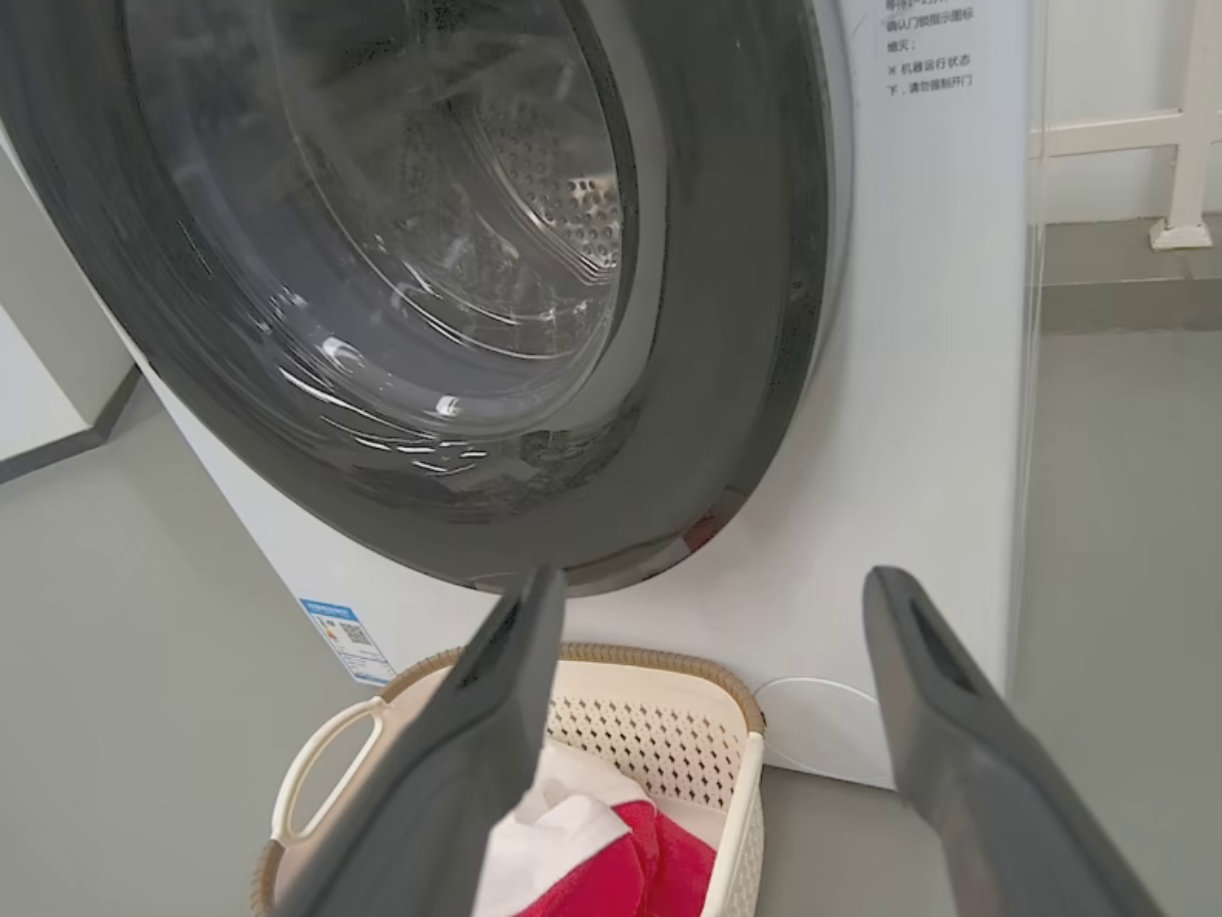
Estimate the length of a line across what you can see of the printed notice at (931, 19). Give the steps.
Real span ≈ 3.1 cm
Edges: (883, 19), (974, 19)
Apparent span = 974 - 883 = 91 px
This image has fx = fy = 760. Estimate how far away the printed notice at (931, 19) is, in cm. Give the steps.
Distance from the camera = focal length * real span / apparent span = 760 * 3.1 / 91 = 25.9 cm
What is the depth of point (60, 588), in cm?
114.2
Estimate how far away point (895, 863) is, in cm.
53.5
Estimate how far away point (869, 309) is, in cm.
33.4
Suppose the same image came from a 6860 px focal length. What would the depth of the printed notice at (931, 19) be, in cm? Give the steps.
Distance from the camera = focal length * real span / apparent span = 6860 * 3.1 / 91 = 233.7 cm
